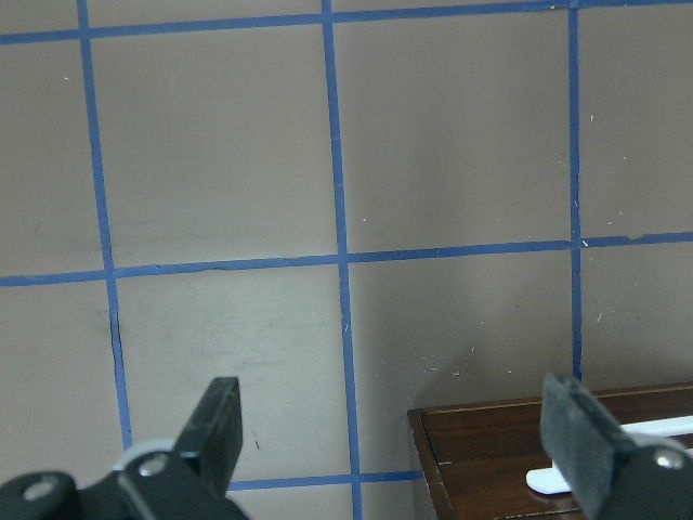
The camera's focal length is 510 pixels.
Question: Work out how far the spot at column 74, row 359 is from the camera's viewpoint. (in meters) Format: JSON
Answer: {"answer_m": 0.525}

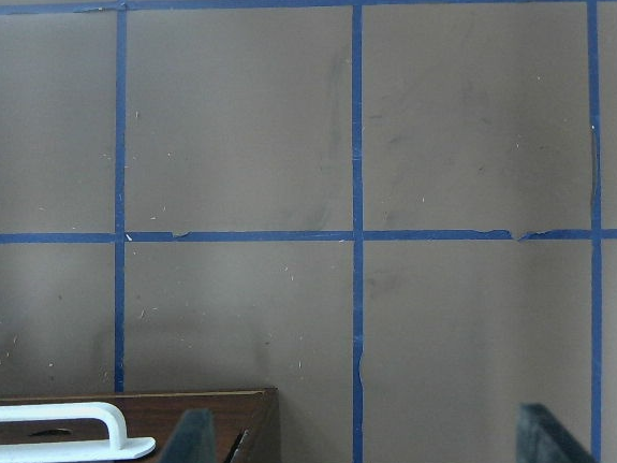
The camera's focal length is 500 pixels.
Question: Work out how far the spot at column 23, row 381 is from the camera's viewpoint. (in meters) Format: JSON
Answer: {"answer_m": 0.519}

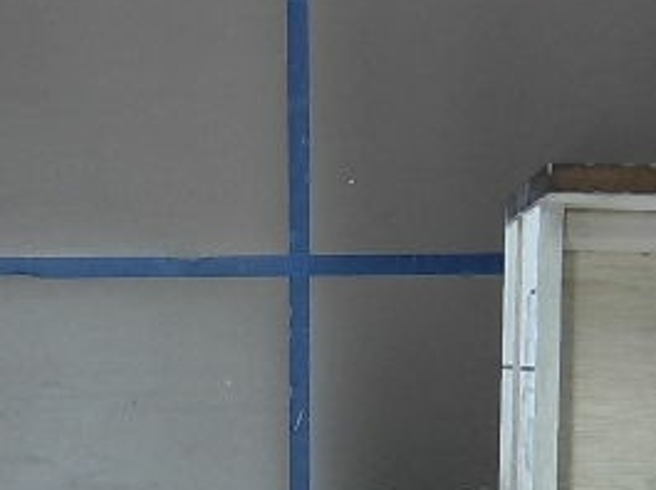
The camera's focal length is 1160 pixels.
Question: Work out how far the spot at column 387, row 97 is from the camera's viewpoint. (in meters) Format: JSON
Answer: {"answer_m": 0.543}

